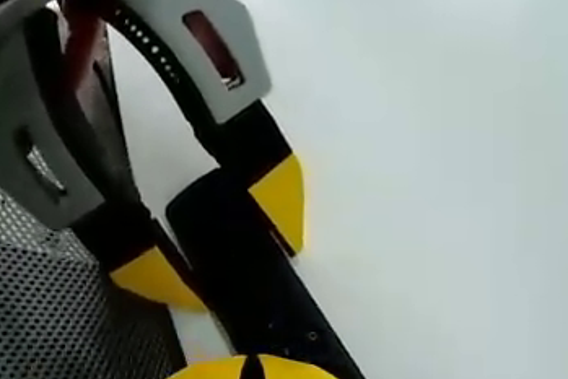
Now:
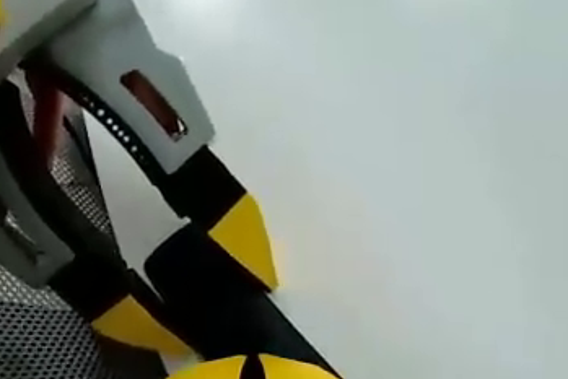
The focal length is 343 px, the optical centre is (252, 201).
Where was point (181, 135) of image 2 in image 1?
[236, 85]
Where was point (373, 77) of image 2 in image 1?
[408, 66]
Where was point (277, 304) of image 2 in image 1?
[297, 271]
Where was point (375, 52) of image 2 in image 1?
[411, 43]
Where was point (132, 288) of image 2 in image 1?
[157, 238]
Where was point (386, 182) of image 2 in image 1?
[414, 167]
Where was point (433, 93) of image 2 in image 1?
[464, 90]
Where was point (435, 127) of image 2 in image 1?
[463, 123]
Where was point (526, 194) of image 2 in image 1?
[541, 199]
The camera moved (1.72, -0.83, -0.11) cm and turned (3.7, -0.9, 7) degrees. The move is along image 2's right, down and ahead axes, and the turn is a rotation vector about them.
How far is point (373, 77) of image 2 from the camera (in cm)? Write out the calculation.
Same point in image 1: (408, 66)
Lens distortion: too large to triangulate
Depth ≈ 20.5 cm
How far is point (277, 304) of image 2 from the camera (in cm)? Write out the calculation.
Same point in image 1: (297, 271)
Lens distortion: small
Without the rotation = (297, 271) rotated by (-3.7, 0.9, -7) degrees = (313, 288)
Parallax in x = 313 - 277 = 36 px
Pixels from centre = 313 - 252 = 61 px
Depth = (focal length · move right - pixels from centre · move ahead) / parallax = (343 · 1.72 - 61 · (-0.11)) / 36 = (589.96 - (-6.71)) / 36 = 596.67 / 36 = 16.6 cm
